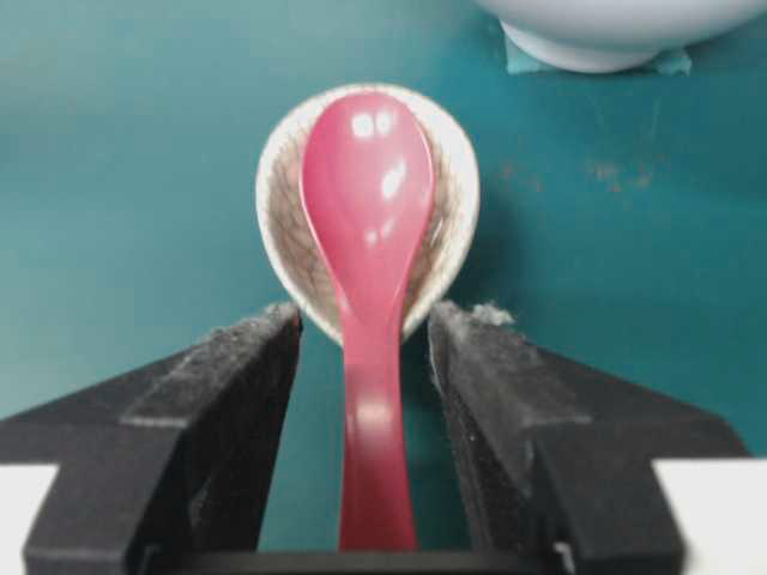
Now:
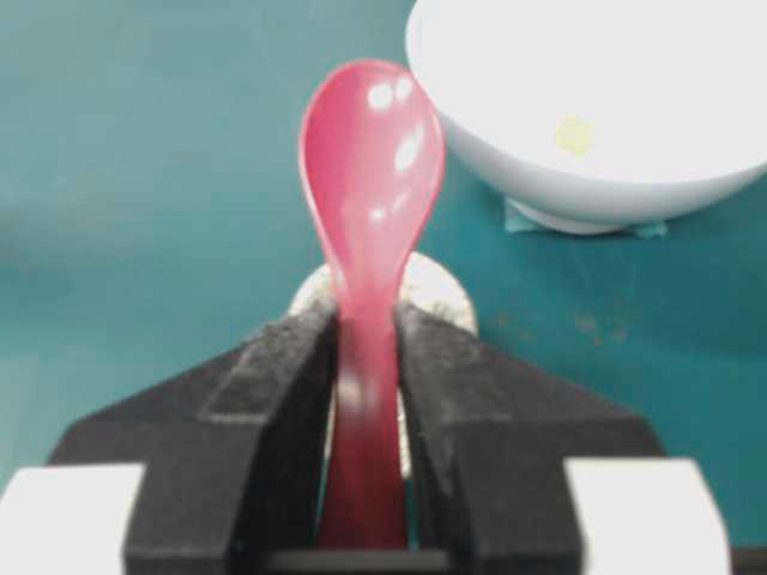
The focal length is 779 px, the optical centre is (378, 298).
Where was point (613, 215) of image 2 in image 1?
[633, 32]
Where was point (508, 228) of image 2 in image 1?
[511, 69]
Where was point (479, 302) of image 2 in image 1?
[481, 152]
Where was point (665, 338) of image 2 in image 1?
[693, 180]
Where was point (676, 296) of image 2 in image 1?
[704, 134]
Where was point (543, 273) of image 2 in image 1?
[552, 117]
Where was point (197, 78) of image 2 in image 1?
out of view
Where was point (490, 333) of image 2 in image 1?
[494, 185]
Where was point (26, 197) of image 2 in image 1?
out of view
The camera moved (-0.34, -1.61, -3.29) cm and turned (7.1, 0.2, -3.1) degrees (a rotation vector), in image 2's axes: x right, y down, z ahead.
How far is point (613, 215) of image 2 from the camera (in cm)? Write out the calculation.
Match in image 1: (633, 32)
Lens distortion: small
Without the rotation = (633, 32) rotated by (-7.1, -0.2, 3.1) degrees = (633, 150)
Disparity in y = 150 - 215 = -65 px
Pixels from centre = 150 - 298 = -148 px
Depth = (focal length * move down - pixels from centre * move ahead) / disparity = (779 * (-1.61) - (-148) * (-3.29)) / (-65) = (-1254.19 - 486.92) / (-65) = -1741.11 / (-65) = 26.8 cm
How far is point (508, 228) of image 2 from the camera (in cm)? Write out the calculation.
Match in image 1: (511, 69)
Lens distortion: small
Without the rotation = (511, 69) rotated by (-7.1, -0.2, 3.1) degrees = (514, 178)
Disparity in y = 178 - 228 = -50 px
Pixels from centre = 178 - 298 = -120 px
Depth = (focal length * move down - pixels from centre * move ahead) / disparity = (779 * (-1.61) - (-120) * (-3.29)) / (-50) = (-1254.19 - 394.8) / (-50) = -1648.99 / (-50) = 33.0 cm
